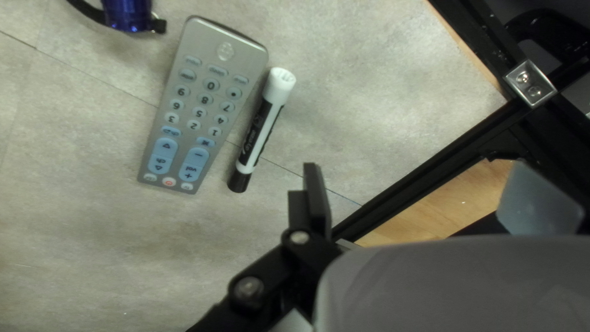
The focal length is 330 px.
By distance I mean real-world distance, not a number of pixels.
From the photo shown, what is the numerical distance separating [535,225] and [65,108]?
28.7 cm

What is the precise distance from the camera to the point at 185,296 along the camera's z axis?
471 millimetres

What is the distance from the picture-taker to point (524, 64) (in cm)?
22.9

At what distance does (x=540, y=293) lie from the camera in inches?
2.69

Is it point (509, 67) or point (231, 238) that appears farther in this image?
point (231, 238)

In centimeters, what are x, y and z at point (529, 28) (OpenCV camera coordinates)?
(15.7, -9.3, 21.9)

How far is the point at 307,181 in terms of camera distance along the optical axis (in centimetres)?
12.9

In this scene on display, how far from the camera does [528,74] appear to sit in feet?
0.77

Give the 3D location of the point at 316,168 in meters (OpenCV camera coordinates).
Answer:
(0.010, 0.000, 0.138)

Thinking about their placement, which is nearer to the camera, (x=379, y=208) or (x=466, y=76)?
(x=466, y=76)

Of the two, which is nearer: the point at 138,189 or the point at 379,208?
the point at 138,189

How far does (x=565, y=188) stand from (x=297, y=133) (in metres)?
0.18

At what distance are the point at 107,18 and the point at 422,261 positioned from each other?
193 millimetres

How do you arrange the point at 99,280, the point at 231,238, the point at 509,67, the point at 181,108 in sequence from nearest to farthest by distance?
the point at 181,108
the point at 509,67
the point at 231,238
the point at 99,280

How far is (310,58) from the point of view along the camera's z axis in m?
0.22

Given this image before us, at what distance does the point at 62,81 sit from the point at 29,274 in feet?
0.97

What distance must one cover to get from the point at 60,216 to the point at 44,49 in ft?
0.60

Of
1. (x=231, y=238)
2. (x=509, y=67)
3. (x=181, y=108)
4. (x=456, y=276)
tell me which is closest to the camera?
(x=456, y=276)

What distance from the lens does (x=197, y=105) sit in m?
0.21

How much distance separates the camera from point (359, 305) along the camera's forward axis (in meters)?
0.07

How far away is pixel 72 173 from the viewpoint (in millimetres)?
282

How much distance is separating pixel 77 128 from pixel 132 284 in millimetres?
261

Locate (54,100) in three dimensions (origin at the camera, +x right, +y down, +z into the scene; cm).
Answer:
(-16.6, -4.7, 23.0)
